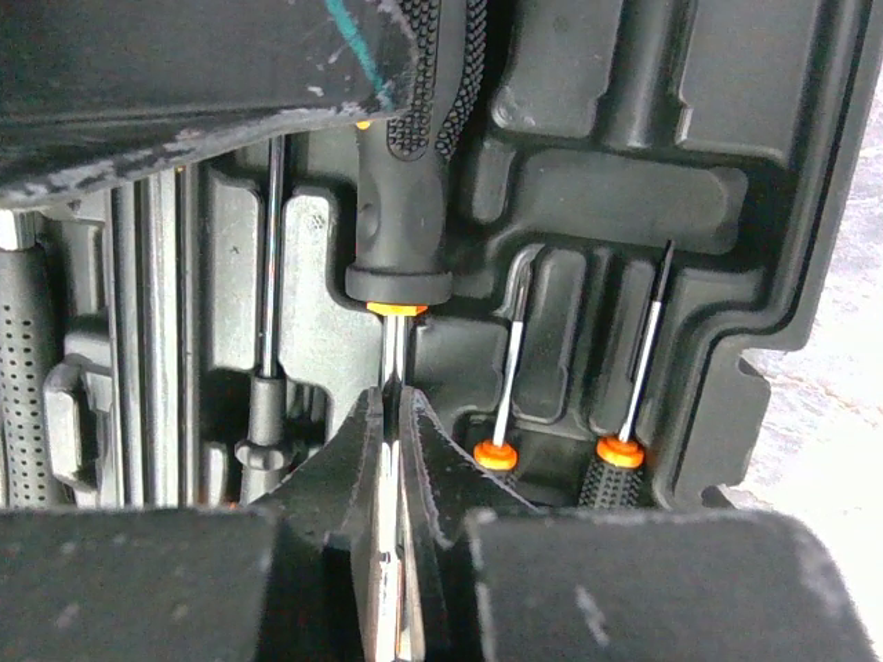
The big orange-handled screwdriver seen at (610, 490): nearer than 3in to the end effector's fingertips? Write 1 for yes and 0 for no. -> 1
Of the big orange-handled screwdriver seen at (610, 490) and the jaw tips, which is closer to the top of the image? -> the jaw tips
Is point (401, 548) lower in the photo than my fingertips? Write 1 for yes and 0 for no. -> 1
